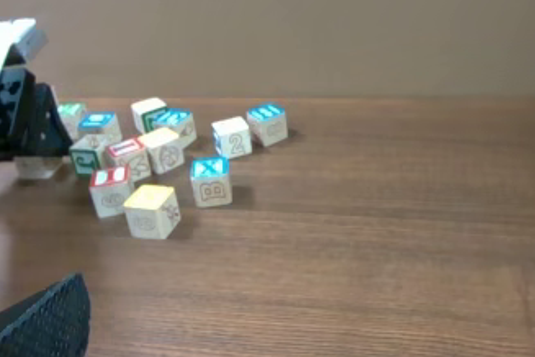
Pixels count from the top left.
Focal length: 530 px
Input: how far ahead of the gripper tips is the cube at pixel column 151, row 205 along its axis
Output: 263 mm
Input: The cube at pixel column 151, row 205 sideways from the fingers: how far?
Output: Left: 148 mm
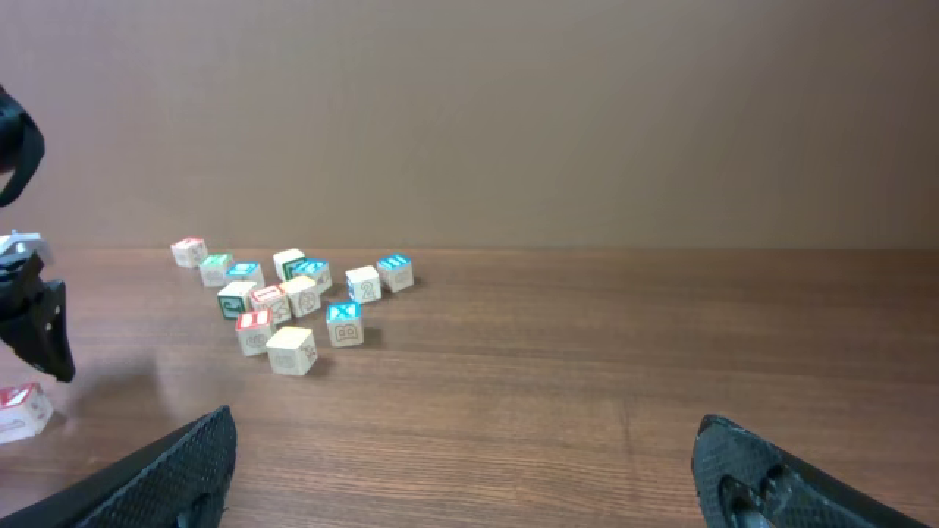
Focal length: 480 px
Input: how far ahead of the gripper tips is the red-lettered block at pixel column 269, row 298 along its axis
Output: 345 mm
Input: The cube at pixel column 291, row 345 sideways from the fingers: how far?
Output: Left: 148 mm
